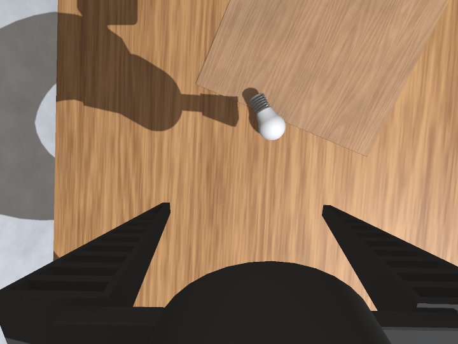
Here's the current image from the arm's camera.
For the next grasp on the bulb, shift left or shift right? right
Would you need to slide right to line up with the spot at (83,38)? Reply YES or NO. NO
How far laterally do the gripper fingers have to travel to be aligned with the spot at (360,184) (centimetres)? Digits only. Positive means right. +12
Are the gripper fingertips closer than 7.9cm to the spot at (231,106)? Reply YES or NO. NO
Is the gripper going to be short of the bulb even after moving 5cm in the direction it points? Reply YES or NO. YES
